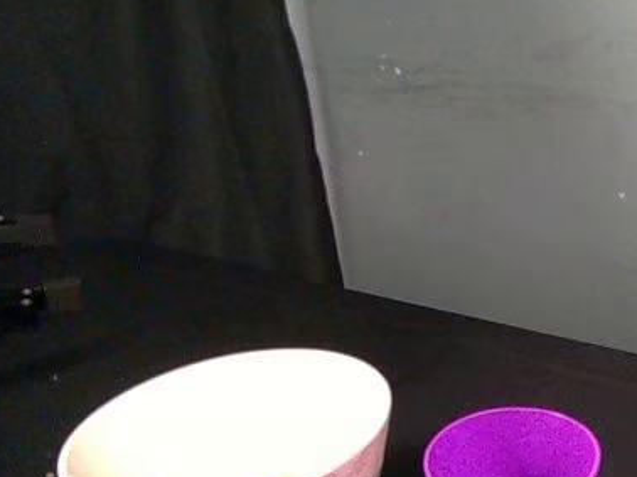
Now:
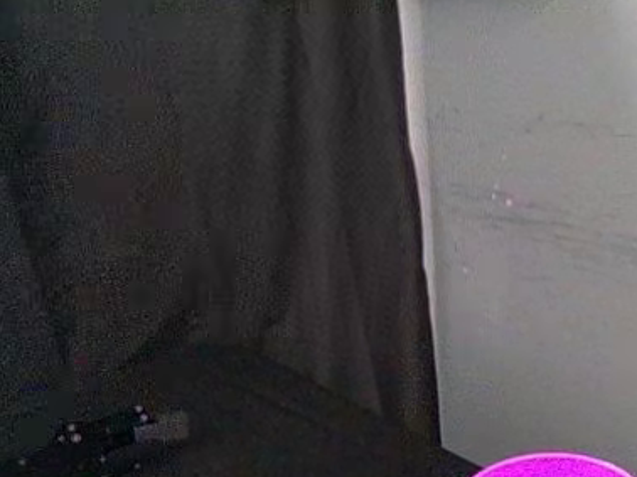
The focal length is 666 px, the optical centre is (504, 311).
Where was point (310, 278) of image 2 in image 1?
[194, 168]
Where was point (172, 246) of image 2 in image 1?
[30, 128]
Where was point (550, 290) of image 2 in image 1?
[447, 157]
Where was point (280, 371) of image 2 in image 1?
[167, 251]
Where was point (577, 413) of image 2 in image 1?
[485, 283]
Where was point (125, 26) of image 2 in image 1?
out of view
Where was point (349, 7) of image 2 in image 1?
out of view
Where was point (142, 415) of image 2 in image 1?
out of view
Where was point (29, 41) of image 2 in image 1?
out of view
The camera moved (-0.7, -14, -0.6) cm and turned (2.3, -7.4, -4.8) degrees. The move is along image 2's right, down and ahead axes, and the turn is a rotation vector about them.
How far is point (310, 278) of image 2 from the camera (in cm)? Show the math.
Match in image 1: (194, 168)
Lens distortion: small
Corrected for the turn = (194, 168) rotated by (-2.3, 7.4, 4.8) degrees = (306, 181)
Parallax in y = 181 - 278 = -97 px
Pixels from centre = 181 - 311 = -130 px
Depth = (focal length * move down - pixels from centre * move ahead) / parallax = (666 * (-14) - (-130) * (-0.6)) / (-97) = (-9324 - 78) / (-97) = -9402 / (-97) = 96.9 cm
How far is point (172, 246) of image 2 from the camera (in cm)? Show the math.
Match in image 1: (30, 128)
Lens distortion: too large to triangulate
Depth ≈ 84.4 cm
